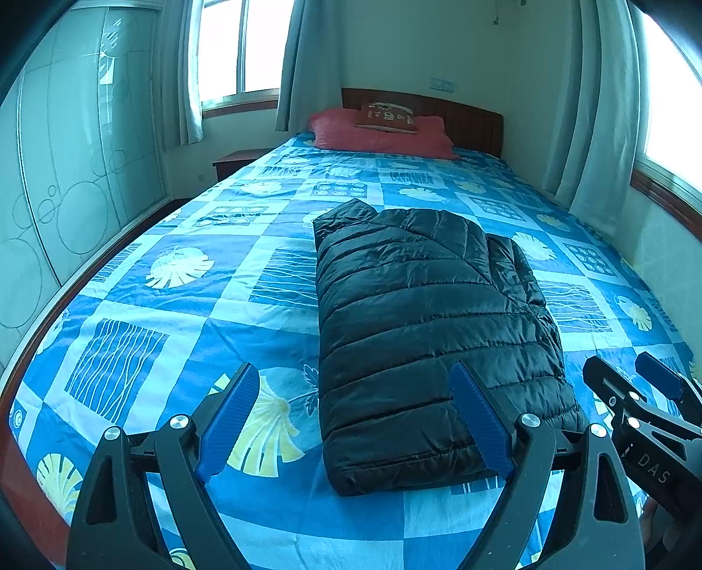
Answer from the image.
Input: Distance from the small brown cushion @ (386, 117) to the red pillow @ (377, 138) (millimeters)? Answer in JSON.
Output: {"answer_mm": 164}
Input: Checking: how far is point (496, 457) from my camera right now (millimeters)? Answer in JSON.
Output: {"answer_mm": 61}
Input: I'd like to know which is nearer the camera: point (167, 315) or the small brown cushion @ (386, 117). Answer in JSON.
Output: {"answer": "point (167, 315)"}
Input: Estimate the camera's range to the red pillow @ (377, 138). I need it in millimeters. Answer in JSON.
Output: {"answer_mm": 1269}
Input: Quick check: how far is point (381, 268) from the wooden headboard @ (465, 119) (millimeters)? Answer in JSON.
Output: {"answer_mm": 1795}
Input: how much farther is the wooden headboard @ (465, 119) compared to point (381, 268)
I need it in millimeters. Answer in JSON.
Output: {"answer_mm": 1147}
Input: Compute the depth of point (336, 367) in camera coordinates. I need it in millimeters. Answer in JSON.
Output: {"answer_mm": 220}
